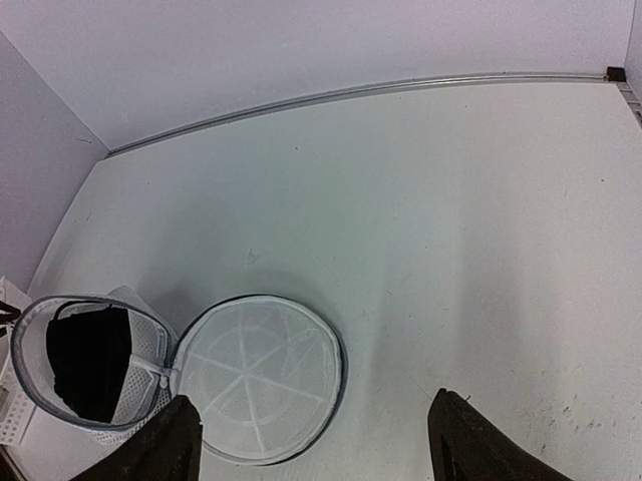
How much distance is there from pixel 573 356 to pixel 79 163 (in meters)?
1.014

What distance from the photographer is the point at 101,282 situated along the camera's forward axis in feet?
1.578

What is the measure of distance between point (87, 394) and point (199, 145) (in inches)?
17.83

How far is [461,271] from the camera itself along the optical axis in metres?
0.286

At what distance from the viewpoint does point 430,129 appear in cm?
38.9

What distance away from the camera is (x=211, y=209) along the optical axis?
460 mm

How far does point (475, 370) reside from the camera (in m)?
0.238

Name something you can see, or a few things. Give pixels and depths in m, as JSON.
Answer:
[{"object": "bra", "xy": [88, 361], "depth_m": 0.263}, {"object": "lid", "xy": [263, 376], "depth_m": 0.280}, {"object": "bag", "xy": [140, 346], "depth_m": 0.271}]

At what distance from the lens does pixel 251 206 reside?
1.415ft

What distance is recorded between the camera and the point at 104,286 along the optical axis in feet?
1.548

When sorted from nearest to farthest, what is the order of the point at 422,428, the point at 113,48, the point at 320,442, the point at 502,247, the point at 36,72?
the point at 422,428 < the point at 320,442 < the point at 502,247 < the point at 113,48 < the point at 36,72

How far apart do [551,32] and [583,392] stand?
45.3 centimetres

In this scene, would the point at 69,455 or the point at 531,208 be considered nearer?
the point at 531,208

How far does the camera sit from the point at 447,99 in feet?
1.339

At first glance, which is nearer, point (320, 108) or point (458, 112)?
point (458, 112)

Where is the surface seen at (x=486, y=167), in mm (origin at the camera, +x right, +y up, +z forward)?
(183, 78, 332)

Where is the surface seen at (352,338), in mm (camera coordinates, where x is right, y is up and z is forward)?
(33, -85, 293)

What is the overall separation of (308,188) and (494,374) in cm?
28.6
